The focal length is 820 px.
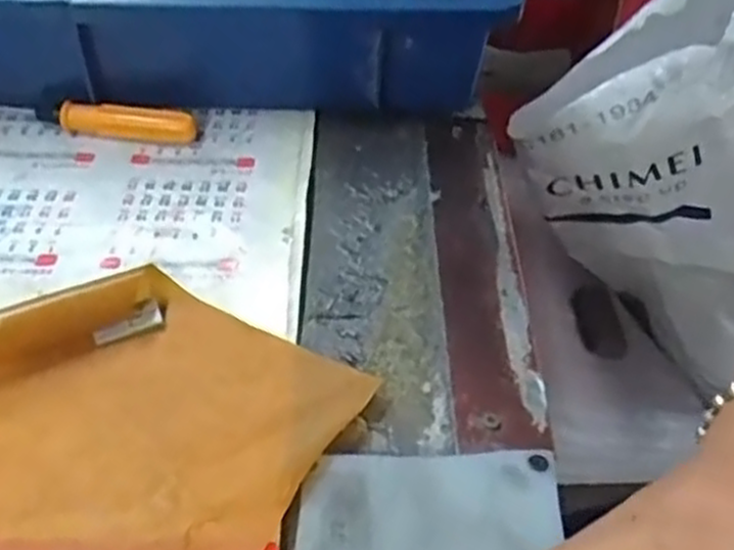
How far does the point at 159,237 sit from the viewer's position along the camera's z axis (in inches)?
14.95

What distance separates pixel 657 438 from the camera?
102.3cm

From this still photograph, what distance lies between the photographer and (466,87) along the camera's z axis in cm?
44.3

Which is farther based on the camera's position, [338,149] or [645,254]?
[645,254]

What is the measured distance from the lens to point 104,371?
330 millimetres

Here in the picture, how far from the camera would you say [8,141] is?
1.388ft

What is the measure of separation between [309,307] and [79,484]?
0.117 metres

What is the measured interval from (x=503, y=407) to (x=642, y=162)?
491 mm

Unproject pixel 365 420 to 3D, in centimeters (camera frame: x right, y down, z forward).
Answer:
(-0.1, 5.7, 32.1)

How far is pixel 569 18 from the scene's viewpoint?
1.396 m

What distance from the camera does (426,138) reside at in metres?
0.436

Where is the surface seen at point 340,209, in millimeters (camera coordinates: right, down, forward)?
(-13, -32, 399)

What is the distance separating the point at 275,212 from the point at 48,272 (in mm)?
106

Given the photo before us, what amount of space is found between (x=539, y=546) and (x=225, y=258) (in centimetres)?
18.4

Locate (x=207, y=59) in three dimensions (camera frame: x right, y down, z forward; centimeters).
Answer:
(-8.4, -11.3, 42.7)

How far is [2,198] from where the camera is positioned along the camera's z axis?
39.5 cm

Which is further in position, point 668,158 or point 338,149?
point 668,158

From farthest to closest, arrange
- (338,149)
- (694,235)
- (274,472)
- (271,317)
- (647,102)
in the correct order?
(694,235), (647,102), (338,149), (271,317), (274,472)

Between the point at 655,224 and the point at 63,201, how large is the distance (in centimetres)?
60.9

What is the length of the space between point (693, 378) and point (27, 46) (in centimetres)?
92.2

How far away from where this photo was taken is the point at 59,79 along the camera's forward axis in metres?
0.414

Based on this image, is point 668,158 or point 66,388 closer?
point 66,388

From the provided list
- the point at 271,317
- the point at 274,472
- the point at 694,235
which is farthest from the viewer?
the point at 694,235
